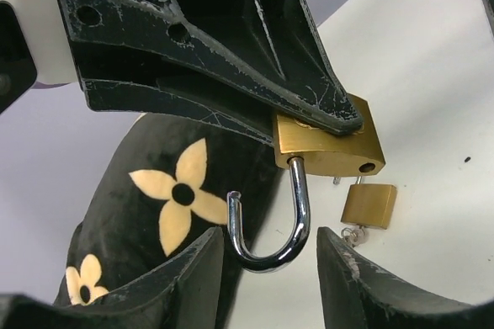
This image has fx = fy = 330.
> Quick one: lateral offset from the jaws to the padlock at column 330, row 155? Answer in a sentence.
It's 25 millimetres right.
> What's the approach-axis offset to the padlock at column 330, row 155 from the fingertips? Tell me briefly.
Estimated 16 millimetres.
